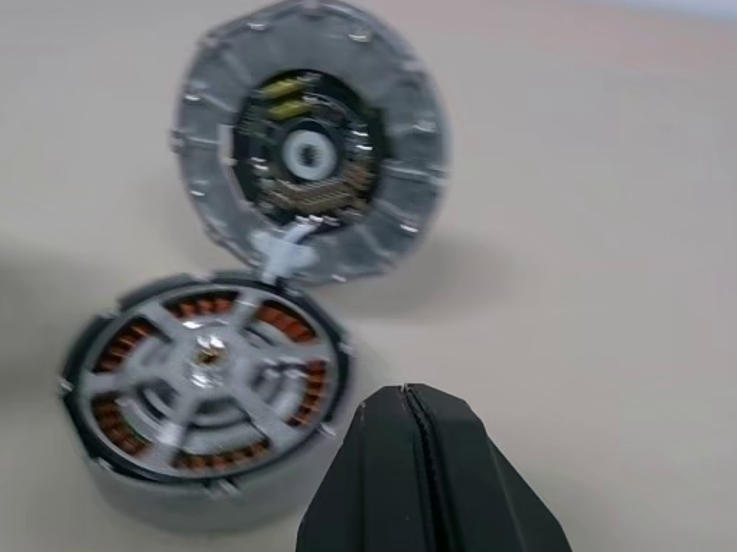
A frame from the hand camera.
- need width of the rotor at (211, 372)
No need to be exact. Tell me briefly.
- The rotor at (211, 372) is approximately 9 cm in width.
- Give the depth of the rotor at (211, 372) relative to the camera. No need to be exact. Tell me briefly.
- Seen from the camera, the rotor at (211, 372) lies at a depth of 19 cm.
